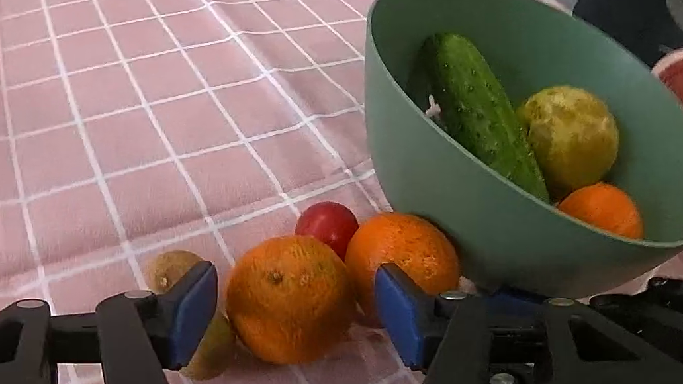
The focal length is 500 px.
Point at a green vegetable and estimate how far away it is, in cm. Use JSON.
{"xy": [480, 120], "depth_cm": 23.7}
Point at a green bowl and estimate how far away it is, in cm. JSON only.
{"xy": [513, 240], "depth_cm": 16.0}
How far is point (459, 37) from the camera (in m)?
0.266
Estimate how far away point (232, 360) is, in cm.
17.3
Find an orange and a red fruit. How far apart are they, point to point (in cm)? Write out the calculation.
Orange: pixel (288, 296), depth ~ 15.7 cm
Red fruit: pixel (329, 222), depth ~ 20.4 cm
Gap in the image plane ~ 2.5 cm
Depth gap = 20.4 - 15.7 = 4.7 cm
Straight-line distance = sqrt(gap in the image plane**2 + depth gap**2) = sqrt(2.5**2 + 4.7**2) = 5.3 cm
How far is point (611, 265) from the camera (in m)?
0.150
